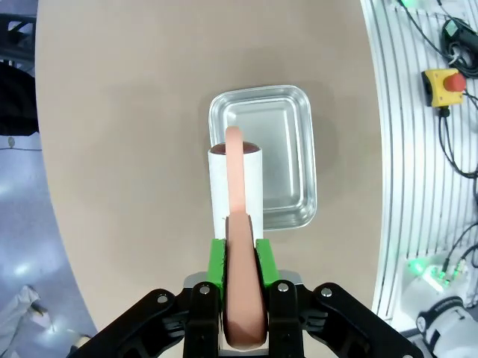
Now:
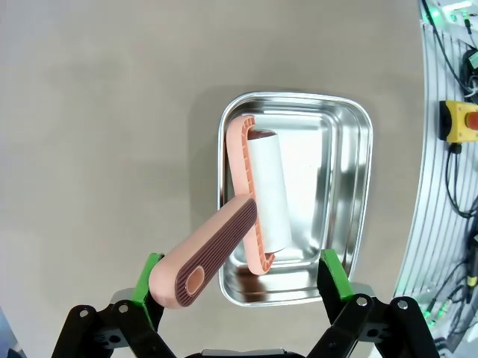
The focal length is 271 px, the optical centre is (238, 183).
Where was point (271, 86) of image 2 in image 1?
[247, 87]
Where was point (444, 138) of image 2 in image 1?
[430, 104]
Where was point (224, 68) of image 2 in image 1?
[214, 81]
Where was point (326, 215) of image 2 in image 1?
[300, 172]
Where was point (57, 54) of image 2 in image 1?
[107, 85]
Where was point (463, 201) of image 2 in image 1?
[465, 162]
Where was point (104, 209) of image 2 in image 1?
[150, 181]
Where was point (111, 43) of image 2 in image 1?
[142, 75]
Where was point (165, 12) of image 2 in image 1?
[172, 50]
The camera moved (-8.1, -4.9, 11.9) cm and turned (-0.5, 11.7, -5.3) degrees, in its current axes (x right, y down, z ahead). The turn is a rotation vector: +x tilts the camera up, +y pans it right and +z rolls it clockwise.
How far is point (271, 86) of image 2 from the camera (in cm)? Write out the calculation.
Match in image 1: (247, 87)
Lens distortion: too large to triangulate
Depth ≈ 24.3 cm
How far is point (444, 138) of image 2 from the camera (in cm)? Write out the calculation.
Match in image 1: (430, 104)
Lens distortion: too large to triangulate
Depth ≈ 41.8 cm
